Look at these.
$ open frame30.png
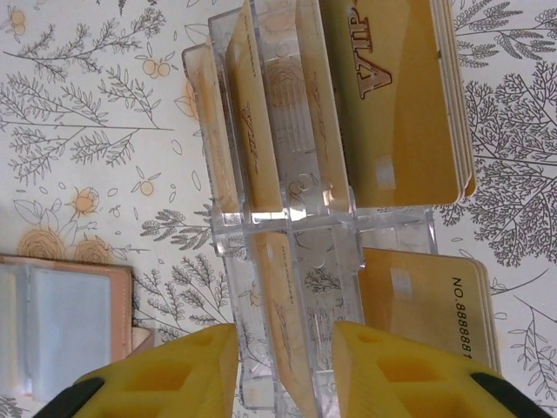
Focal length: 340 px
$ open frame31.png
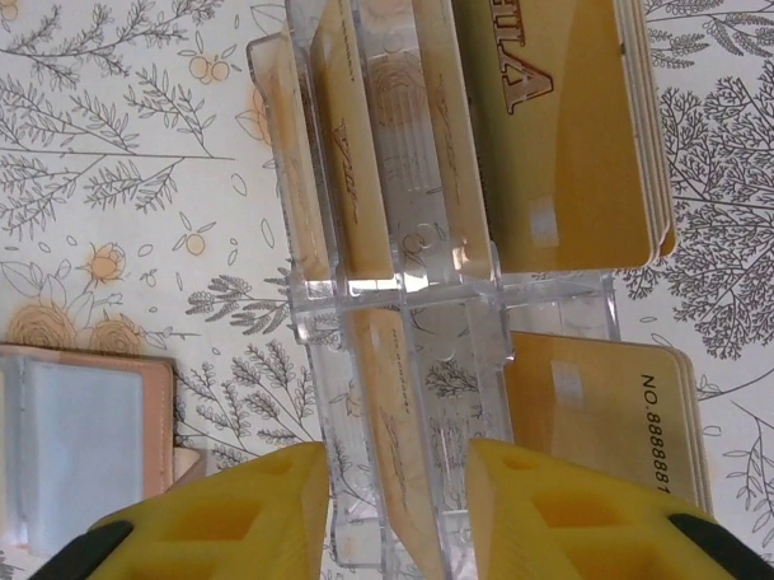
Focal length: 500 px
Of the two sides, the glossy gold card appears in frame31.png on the right.
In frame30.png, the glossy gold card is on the right.
